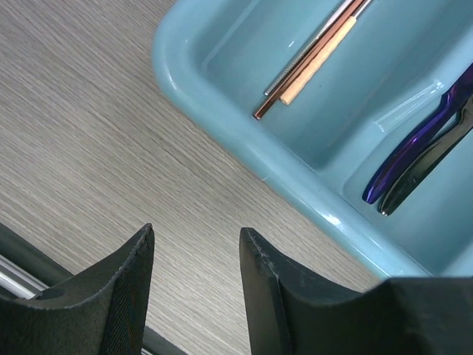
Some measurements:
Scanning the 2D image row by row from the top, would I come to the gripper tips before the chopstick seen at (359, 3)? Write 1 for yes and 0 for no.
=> 0.
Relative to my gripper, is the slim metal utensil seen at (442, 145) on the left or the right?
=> Right.
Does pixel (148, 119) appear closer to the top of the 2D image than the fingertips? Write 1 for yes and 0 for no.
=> 1.
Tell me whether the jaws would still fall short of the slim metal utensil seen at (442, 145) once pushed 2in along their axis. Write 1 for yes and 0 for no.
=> 1
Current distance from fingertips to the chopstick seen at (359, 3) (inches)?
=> 8.7in.
